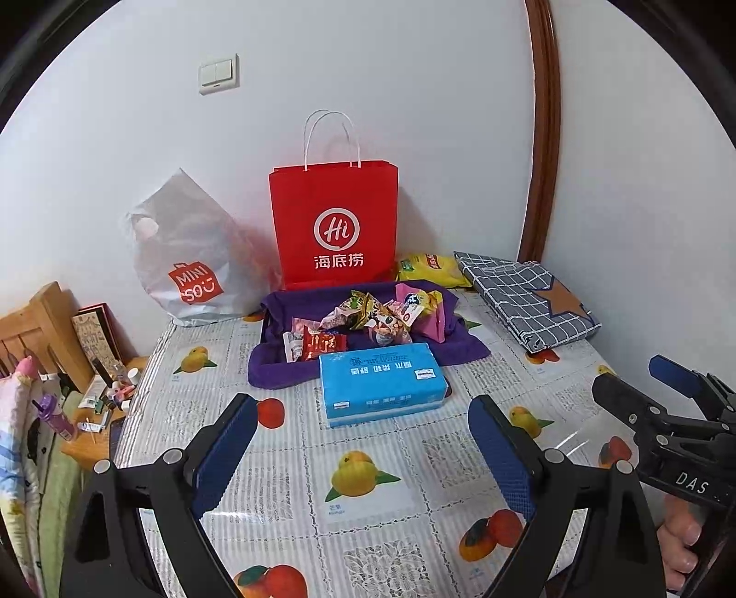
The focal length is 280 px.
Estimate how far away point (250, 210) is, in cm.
55.9
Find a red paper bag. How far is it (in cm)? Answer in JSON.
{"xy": [333, 212], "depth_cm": 48.3}
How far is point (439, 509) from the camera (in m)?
0.253
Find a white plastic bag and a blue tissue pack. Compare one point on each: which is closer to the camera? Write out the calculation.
White plastic bag: pixel (192, 258), depth ≈ 41.7 cm
Blue tissue pack: pixel (379, 382), depth ≈ 33.9 cm
Comparison: 33.9 < 41.7
Closer: blue tissue pack
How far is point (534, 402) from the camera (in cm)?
36.7
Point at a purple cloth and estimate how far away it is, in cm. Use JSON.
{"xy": [269, 370], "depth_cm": 38.8}
